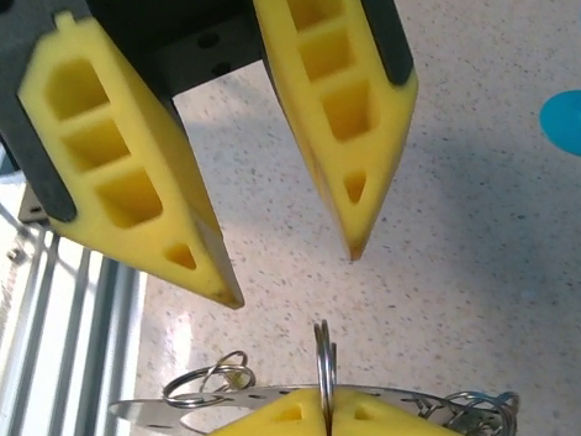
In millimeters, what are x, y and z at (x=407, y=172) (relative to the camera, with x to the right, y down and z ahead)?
(98, -38, 400)

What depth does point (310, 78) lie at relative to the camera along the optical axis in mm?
102

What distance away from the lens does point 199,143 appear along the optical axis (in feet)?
1.488

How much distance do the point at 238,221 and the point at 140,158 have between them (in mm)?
303

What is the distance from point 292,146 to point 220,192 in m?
0.076

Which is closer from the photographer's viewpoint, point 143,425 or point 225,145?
point 143,425

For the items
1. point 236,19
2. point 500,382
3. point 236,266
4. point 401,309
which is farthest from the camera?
point 236,266

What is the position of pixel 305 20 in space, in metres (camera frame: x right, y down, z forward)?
(0.003, -0.042, 0.105)

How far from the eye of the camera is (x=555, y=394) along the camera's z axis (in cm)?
29.0

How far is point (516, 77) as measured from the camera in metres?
0.437

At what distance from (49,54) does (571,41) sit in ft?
1.627

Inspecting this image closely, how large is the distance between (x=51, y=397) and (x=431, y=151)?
0.348m

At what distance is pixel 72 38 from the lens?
0.321ft

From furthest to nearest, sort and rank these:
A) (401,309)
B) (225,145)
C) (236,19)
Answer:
(225,145) → (401,309) → (236,19)

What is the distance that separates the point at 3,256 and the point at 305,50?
16.07 inches

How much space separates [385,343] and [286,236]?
11.5 centimetres

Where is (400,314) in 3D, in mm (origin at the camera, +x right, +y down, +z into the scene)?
(78, 68, 336)

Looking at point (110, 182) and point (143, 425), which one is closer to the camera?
point (110, 182)

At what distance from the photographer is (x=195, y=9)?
0.420 feet

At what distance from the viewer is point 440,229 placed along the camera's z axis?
1.201 ft

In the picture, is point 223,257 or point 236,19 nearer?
point 223,257

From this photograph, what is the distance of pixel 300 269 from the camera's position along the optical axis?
0.367 meters

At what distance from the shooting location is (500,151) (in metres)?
0.396
